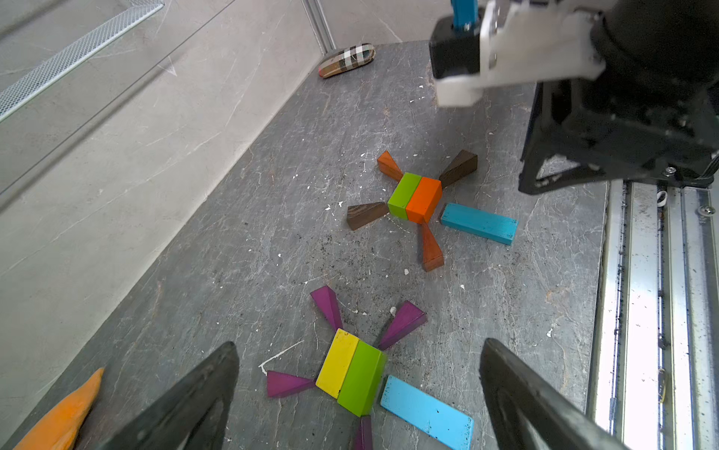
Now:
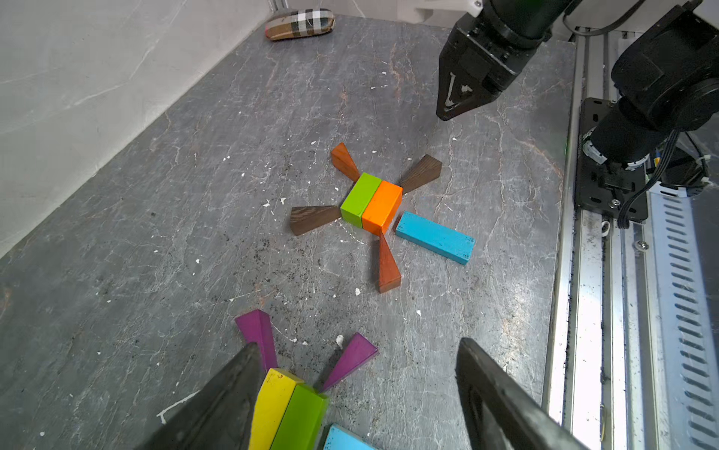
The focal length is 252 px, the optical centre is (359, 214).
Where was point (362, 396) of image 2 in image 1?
[414, 355]
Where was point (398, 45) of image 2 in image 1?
hidden
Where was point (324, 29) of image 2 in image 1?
[366, 60]
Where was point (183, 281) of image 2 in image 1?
[270, 271]
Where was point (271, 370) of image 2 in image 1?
[339, 330]
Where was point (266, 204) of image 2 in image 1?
[328, 208]
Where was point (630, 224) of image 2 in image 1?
[692, 190]
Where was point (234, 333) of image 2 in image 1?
[309, 307]
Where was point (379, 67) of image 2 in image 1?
[417, 82]
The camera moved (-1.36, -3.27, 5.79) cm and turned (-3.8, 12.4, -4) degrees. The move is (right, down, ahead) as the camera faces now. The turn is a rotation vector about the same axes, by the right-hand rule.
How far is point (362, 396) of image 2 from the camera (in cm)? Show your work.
In image 1: (414, 355)
Lens distortion: small, but non-square pixels can throw off triangulation
Estimated depth ~ 24.4 cm
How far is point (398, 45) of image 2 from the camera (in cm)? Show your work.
In image 1: hidden, so can't triangulate
Estimated depth ~ 53.5 cm
